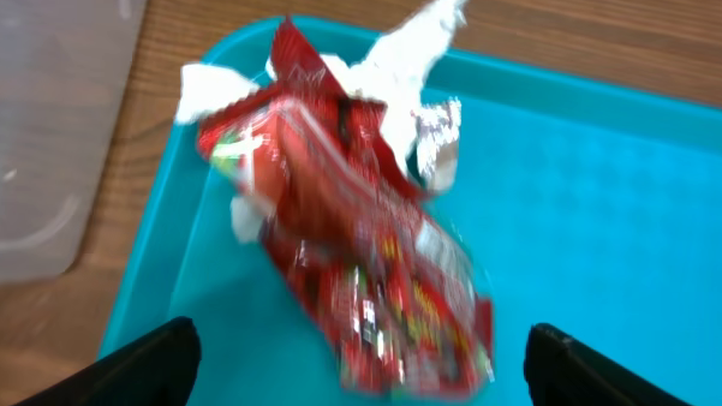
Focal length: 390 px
Operator: Which is at less depth: the crumpled red wrapper at (363,261) or the white napkin at (398,57)?
Robot: The nearer to the camera, of the crumpled red wrapper at (363,261) and the white napkin at (398,57), is the crumpled red wrapper.
Operator: Estimate, in the real 3D scene, the distance from the white napkin at (398,57) to the crumpled red wrapper at (363,261).
Robot: The white napkin at (398,57) and the crumpled red wrapper at (363,261) are 8.8 centimeters apart.
Operator: Estimate the camera's range to the teal tray at (603,201).
Robot: The z-distance from the camera to the teal tray at (603,201) is 18.2 centimeters.
Operator: depth from camera for the point at (291,10)
Robot: In this image, the depth of the point at (291,10) is roughly 20.1 centimeters.
Operator: Estimate how far from the lens the point at (17,231) is.
Robot: The scene depth at the point at (17,231) is 17.5 centimeters.
Operator: Which of the point at (28,183) and the point at (405,220) is at the greater distance from the camera?
Robot: Seen from the camera, of the point at (28,183) and the point at (405,220) the further one is the point at (28,183).
Operator: Tell me the distance from the viewpoint to the point at (491,296).
Robot: The point at (491,296) lies at roughly 17.4 centimeters from the camera.
